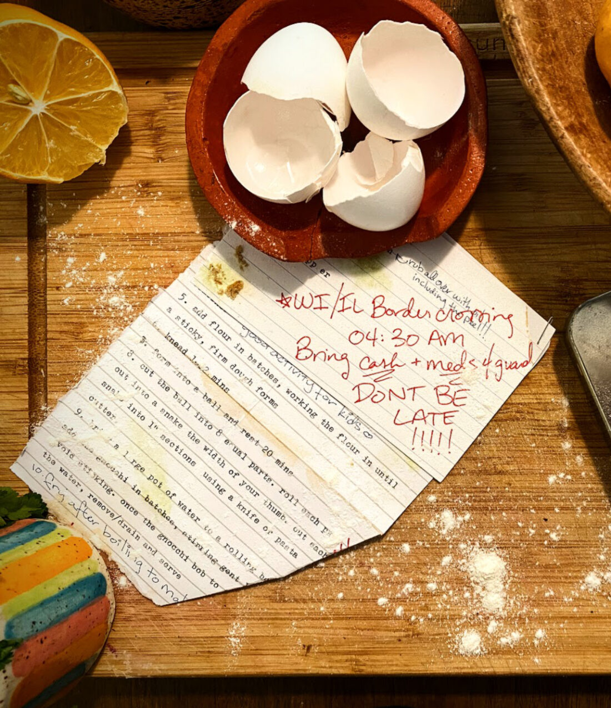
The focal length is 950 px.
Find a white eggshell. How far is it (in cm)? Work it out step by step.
Pixel: (404, 80)
Edges: (361, 35), (442, 123)
Size in the image = sqrt((442 - 361)**2 + (123 - 35)**2) = 120 px
True size ~ 4.3 cm
Depth = focal length * true size / size in the image = 950 * 4.3 / 120 = 34.0 cm
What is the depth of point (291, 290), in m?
0.378
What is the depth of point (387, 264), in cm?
37.6
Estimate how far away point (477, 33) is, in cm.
37.1
